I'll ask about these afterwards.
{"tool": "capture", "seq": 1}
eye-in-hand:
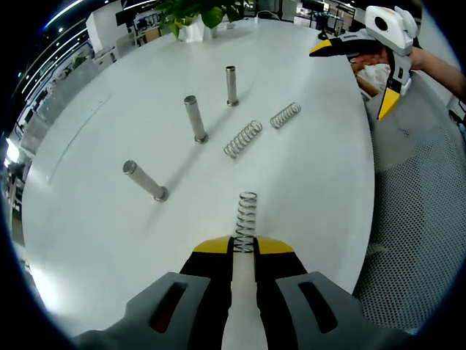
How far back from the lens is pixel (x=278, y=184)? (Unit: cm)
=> 14.8
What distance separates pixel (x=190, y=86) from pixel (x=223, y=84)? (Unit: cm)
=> 6.0
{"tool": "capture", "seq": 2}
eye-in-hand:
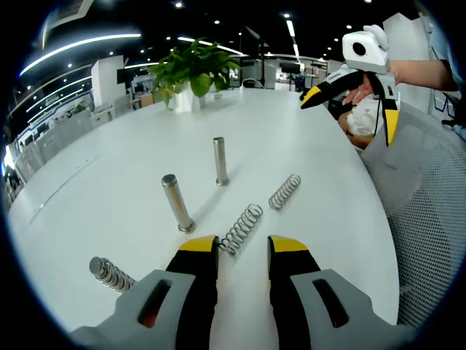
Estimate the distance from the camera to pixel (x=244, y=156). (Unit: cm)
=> 24.7
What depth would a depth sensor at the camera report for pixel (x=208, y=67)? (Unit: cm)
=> 45.6
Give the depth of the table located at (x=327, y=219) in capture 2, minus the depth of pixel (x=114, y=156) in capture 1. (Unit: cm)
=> -4.2
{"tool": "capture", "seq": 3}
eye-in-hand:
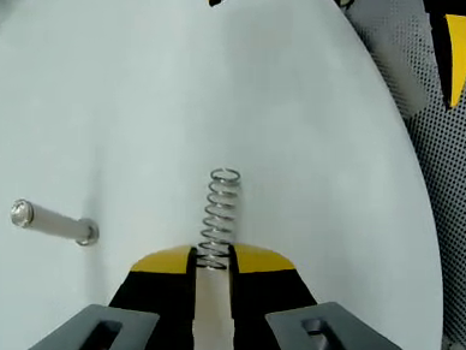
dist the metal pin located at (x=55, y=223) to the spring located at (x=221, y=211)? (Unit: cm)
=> 8.6
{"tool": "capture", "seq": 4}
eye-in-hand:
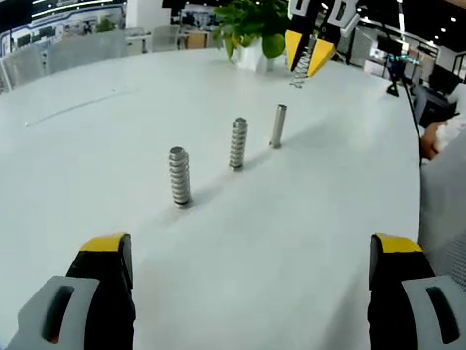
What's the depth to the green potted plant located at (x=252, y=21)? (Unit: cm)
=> 51.4
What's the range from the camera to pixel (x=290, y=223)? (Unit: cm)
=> 18.4
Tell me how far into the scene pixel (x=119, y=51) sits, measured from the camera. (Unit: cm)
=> 79.9
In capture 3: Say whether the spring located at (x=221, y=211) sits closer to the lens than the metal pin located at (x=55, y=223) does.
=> No
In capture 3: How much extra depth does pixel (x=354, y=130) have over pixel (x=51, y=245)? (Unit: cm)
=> 3.2
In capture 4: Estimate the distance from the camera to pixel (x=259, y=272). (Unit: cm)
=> 14.6
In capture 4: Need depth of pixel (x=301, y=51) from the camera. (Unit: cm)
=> 19.6
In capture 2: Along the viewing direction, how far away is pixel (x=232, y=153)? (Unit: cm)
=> 25.9
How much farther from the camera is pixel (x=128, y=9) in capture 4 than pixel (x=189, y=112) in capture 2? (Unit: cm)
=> 288.7
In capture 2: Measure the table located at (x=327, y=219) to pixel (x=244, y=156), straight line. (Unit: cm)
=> 15.7
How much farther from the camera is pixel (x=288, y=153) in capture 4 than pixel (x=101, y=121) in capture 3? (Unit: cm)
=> 11.9
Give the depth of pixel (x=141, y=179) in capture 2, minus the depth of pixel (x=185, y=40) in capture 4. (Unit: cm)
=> -349.6
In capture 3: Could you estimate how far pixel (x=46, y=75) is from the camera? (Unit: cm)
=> 16.8
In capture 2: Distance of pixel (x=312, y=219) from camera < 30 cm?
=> Yes
